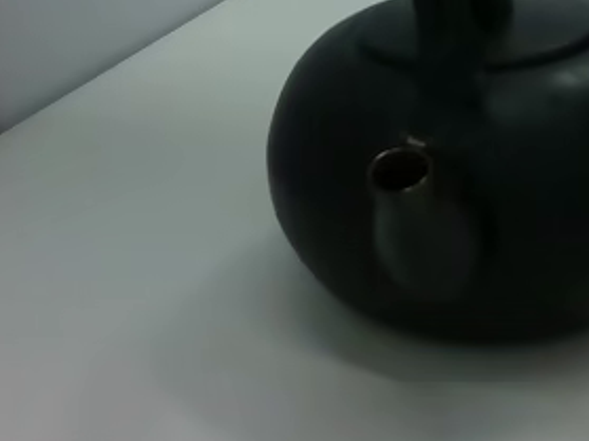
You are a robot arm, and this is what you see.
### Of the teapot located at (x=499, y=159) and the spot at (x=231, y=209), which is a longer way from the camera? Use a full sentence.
Of the teapot located at (x=499, y=159) and the spot at (x=231, y=209), the more distant from the viewpoint is the spot at (x=231, y=209).

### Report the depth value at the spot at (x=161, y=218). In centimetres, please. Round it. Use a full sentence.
The range from the camera to the spot at (x=161, y=218) is 48 cm.

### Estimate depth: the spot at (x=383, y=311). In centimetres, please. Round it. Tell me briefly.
The spot at (x=383, y=311) sits 38 cm from the camera.

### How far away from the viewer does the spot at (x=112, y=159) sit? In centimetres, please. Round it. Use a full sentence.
The distance from the camera to the spot at (x=112, y=159) is 53 cm.

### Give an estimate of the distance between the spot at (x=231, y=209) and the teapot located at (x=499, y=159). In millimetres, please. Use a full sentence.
The actual distance between the spot at (x=231, y=209) and the teapot located at (x=499, y=159) is close to 162 mm.

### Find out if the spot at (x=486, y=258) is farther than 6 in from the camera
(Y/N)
Y

